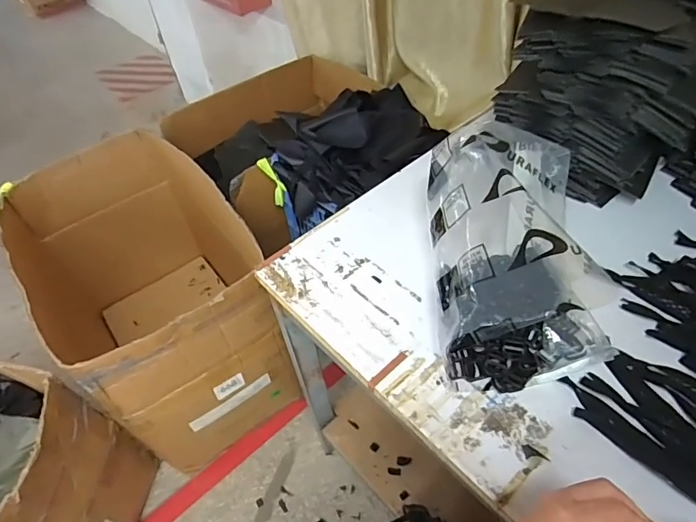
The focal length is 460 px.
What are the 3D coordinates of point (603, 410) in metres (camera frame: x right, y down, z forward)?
(0.297, 0.174, 0.529)

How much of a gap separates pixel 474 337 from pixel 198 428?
2.678ft

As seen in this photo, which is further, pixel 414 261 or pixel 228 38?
pixel 228 38

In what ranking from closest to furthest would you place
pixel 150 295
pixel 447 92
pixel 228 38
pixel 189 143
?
pixel 447 92
pixel 189 143
pixel 150 295
pixel 228 38

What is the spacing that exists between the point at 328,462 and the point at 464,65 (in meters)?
1.076

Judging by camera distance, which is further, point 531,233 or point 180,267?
point 180,267

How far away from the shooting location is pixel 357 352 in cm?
60.3

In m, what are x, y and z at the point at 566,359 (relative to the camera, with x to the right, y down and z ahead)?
(0.269, 0.121, 0.562)

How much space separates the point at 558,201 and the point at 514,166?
0.294 feet

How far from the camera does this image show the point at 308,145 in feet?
3.463

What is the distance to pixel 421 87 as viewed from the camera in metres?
1.253

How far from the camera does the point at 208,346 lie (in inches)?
37.64

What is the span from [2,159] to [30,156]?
0.112m

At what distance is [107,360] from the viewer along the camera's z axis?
0.825 m

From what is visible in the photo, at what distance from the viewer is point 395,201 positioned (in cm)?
76.4

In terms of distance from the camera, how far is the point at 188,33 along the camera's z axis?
1.880 meters

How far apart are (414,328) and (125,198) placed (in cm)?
109.2

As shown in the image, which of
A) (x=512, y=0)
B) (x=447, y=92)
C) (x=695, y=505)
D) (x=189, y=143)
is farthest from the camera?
(x=189, y=143)

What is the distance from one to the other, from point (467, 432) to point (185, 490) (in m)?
0.967

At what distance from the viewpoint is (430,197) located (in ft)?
2.147

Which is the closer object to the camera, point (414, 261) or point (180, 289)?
point (414, 261)

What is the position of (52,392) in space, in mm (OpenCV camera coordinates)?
(-548, 244, 844)

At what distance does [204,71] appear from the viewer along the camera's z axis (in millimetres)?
1962
